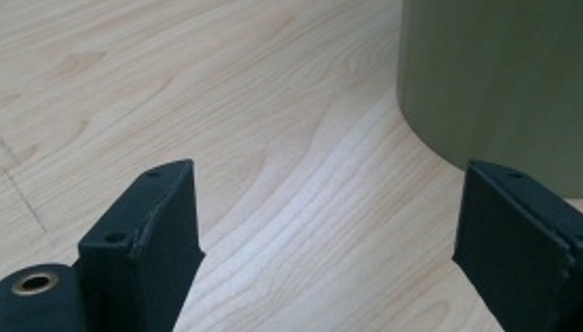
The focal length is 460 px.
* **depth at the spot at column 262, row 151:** 27.0 cm
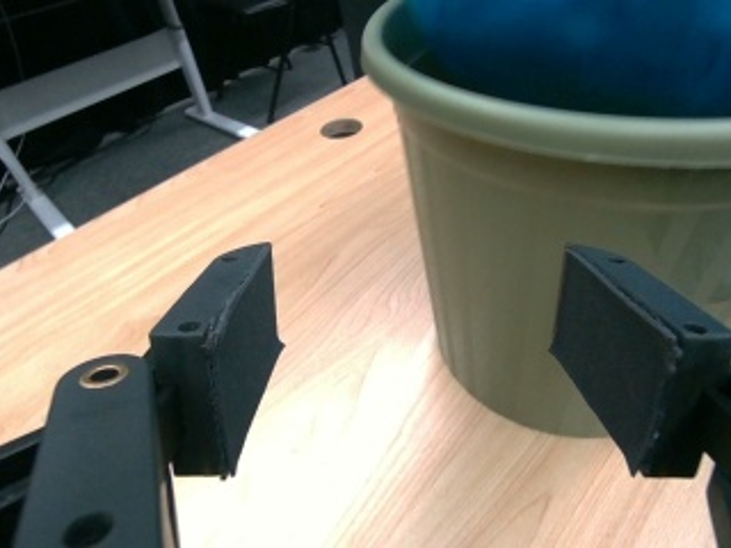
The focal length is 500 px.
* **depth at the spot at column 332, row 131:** 57.8 cm
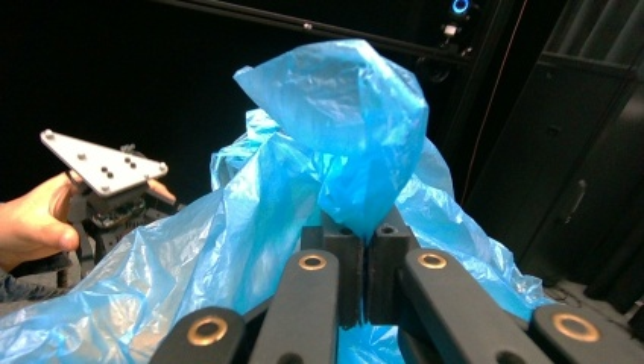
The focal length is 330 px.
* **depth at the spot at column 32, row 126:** 101.5 cm
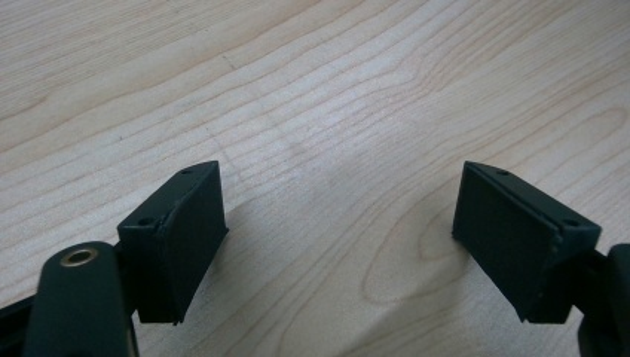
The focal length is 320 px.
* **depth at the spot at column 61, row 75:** 13.1 cm
